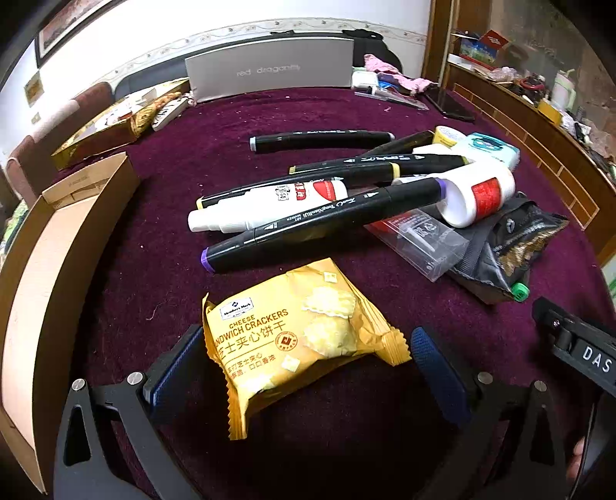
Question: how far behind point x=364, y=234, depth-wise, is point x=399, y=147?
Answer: 2.0 in

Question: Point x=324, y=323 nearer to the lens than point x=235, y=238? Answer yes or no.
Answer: yes

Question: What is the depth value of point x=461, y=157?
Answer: 5.9 in

